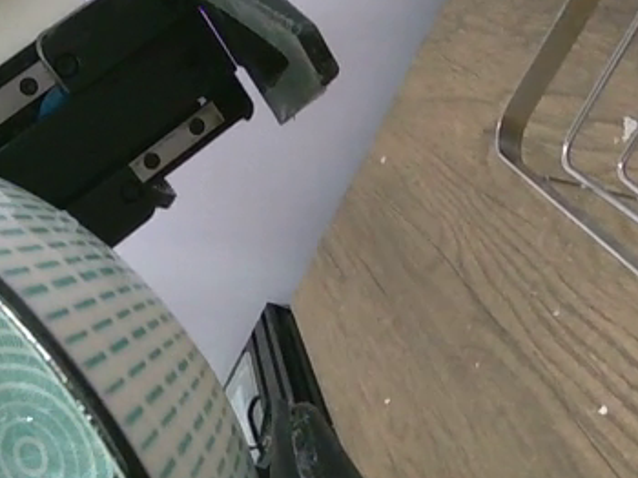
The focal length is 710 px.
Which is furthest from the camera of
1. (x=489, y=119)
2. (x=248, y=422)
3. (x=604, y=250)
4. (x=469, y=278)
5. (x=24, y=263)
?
(x=248, y=422)

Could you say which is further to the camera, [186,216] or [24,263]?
[186,216]

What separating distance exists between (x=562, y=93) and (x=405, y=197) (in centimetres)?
19.4

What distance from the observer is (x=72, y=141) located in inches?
8.70

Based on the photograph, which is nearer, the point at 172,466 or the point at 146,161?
the point at 172,466

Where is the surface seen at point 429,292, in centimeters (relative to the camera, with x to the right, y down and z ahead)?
(8.4, 4.1, 57.3)

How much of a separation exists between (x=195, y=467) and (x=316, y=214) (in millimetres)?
808

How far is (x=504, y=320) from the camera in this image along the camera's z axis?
1.582 feet

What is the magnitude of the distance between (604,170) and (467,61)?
0.232 m

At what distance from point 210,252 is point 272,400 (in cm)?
19.8

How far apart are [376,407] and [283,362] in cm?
22.9

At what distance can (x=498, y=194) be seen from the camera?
0.532 m

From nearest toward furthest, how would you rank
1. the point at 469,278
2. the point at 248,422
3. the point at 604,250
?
the point at 604,250 → the point at 469,278 → the point at 248,422

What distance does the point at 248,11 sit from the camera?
0.174 metres

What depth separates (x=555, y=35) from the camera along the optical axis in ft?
1.079

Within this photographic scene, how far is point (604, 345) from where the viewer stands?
1.312 feet

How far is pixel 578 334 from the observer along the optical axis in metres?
0.420

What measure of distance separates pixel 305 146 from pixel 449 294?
343mm

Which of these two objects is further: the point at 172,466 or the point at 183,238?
the point at 183,238

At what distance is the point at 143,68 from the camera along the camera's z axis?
223 mm

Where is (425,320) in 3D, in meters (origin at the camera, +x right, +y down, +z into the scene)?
(0.080, 0.061, 0.565)

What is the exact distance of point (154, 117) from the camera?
230 millimetres

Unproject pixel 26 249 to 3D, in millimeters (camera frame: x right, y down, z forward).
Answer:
(-27, 1, 64)
